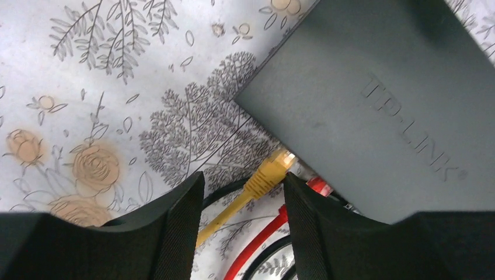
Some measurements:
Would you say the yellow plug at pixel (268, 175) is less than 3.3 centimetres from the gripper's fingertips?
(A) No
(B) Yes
(B)
